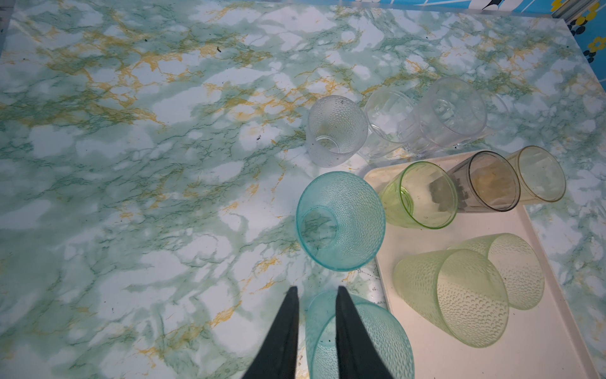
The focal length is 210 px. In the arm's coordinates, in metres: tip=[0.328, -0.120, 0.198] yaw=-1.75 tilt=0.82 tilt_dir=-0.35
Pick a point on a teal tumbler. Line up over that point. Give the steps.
Teal tumbler: at (331, 241)
Going straight down, the gripper lands at: (287, 270)
Gap right in the picture ≈ 0.058 m
Gap up in the picture ≈ 0.034 m
Picture right, in the arm's axes = (cos(yaw), sin(yaw)) = (cos(-1.75), sin(-1.75)) = (-0.178, -0.984)
Picture up, in the arm's axes = (-sin(yaw), cos(yaw)) = (0.984, -0.178)
Move = gap right · picture right + gap up · picture up = 0.058 · (-0.178, -0.984) + 0.034 · (0.984, -0.178) = (0.023, -0.063) m
New position = tip + move = (0.328, -0.120) + (0.023, -0.063) = (0.351, -0.183) m
Length of the move = √(0.023² + (-0.063)²) = 0.067 m
Already lined up (within 0.02 m)? 0.067 ≥ 0.02, so no
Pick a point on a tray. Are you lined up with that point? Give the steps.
Tray: at (539, 349)
Going straight down, the gripper lands at: (287, 270)
Gap right in the picture ≈ 0.348 m
Gap up in the picture ≈ -0.100 m
Picture right, in the arm's axes = (cos(yaw), sin(yaw)) = (cos(-1.75), sin(-1.75)) = (-0.178, -0.984)
Picture up, in the arm's axes = (-sin(yaw), cos(yaw)) = (0.984, -0.178)
Move = gap right · picture right + gap up · picture up = 0.348 · (-0.178, -0.984) + (-0.100) · (0.984, -0.178) = (-0.160, -0.325) m
New position = tip + move = (0.328, -0.120) + (-0.160, -0.325) = (0.168, -0.445) m
Length of the move = √((-0.160)² + (-0.325)²) = 0.362 m
Lined up (within 0.02 m)? 0.362 ≥ 0.02, so no
